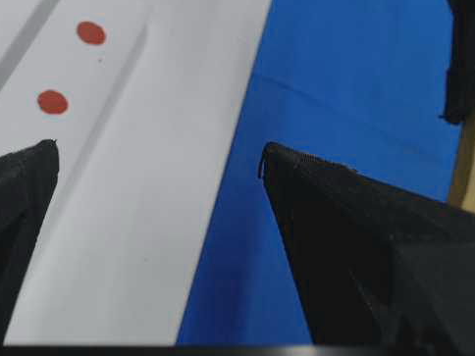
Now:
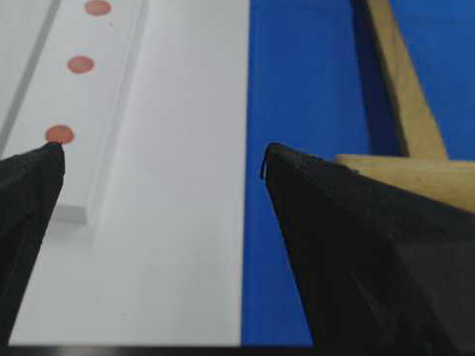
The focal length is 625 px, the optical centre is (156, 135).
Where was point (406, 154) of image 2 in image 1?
hidden
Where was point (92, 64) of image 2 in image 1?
[66, 107]
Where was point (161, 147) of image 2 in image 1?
[111, 227]
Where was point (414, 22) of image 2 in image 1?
[403, 151]
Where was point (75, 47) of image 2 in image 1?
[52, 77]
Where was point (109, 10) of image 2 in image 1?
[102, 41]
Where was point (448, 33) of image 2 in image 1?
[430, 176]
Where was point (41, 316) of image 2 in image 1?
out of view
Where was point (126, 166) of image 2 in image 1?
[67, 240]
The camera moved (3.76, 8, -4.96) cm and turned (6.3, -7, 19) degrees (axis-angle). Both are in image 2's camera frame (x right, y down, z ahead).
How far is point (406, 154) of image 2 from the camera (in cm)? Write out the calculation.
In image 1: hidden, so can't triangulate
Estimated depth ≈ 37.7 cm
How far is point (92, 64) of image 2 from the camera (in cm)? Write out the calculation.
In image 1: (66, 107)
Lens distortion: small
Corrected for the turn = (66, 107) rotated by (-6.3, 7, -19) degrees = (149, 193)
Shift in y = 193 - 64 = 129 px
Pixels from centre = 193 - 135 = 58 px
Depth = (focal length * move down - pixels from centre * move ahead) / shift = (625 * 8 - 58 * (-4.96)) / 129 = (5000 - (-287.68)) / 129 = 5287.68 / 129 = 41.0 cm
